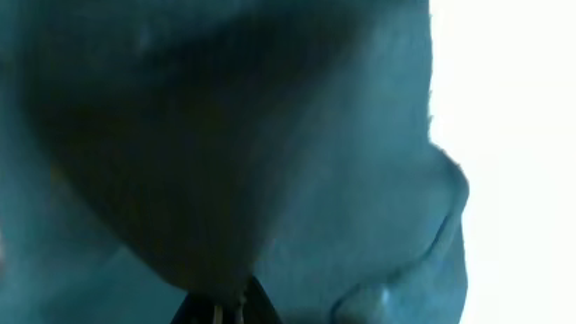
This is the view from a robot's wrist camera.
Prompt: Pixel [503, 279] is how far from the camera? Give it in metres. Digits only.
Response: 0.218

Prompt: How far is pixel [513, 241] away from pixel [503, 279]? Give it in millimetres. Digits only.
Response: 19

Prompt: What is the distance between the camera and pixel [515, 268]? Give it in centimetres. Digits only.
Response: 21.7

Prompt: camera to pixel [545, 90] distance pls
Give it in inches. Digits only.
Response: 7.6

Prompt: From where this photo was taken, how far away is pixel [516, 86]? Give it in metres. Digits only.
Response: 0.190

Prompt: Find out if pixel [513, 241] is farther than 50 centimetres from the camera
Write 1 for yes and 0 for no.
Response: 0

